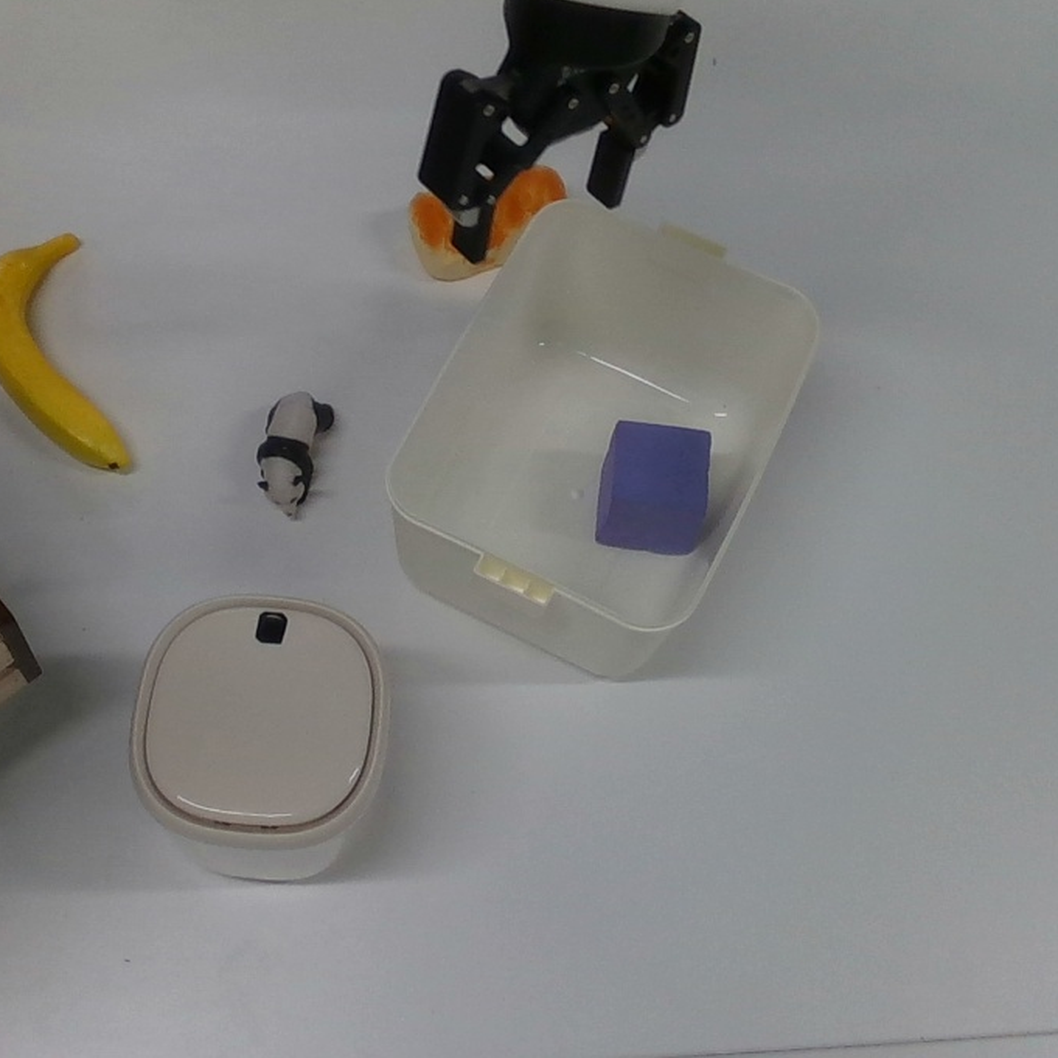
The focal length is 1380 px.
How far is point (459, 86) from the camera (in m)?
0.614
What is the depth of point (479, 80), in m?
0.618
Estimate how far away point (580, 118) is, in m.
0.663
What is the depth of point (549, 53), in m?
0.607
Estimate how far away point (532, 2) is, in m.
0.597
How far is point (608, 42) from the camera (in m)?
0.598
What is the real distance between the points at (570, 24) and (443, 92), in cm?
6.5
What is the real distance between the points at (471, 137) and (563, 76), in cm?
5.3
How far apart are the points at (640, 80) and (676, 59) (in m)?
0.032
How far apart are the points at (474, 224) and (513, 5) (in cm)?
10.9
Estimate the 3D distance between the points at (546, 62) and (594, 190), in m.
0.127
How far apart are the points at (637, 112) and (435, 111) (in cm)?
11.0
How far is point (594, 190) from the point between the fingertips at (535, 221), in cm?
4.2
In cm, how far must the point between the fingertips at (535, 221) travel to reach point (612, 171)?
4.8
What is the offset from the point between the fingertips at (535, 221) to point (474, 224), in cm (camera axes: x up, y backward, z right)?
-1.0, 4.1, -3.4
